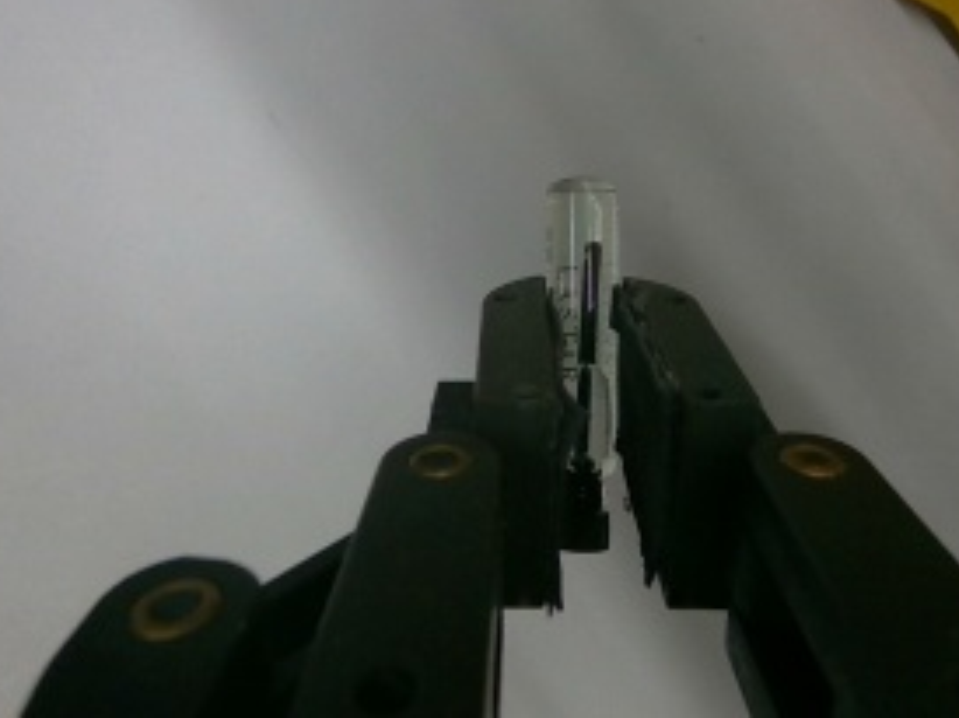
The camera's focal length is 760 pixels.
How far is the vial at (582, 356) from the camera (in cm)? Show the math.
Physical size ≈ 3.3 cm
Opposite edges: (582, 180), (582, 467)
Apparent size = 467 − 180 = 287 px
Depth = focal length × physical size / apparent size = 760 × 3.3 / 287 = 8.7 cm
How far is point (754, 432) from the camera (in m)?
0.074
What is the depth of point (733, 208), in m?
0.174
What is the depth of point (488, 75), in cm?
17.5
